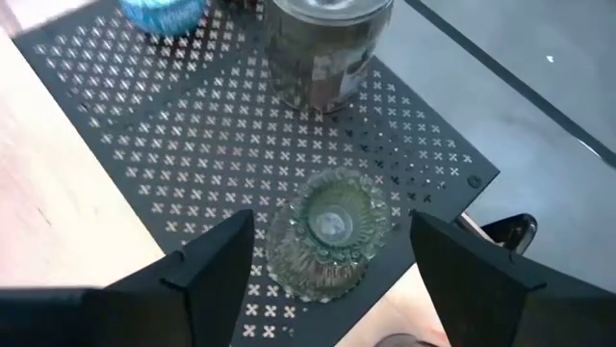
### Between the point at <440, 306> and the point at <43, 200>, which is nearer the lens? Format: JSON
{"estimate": "point at <440, 306>"}

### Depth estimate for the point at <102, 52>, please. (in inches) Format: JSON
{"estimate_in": 9.4}

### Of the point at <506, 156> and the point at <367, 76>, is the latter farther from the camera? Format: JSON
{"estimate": false}

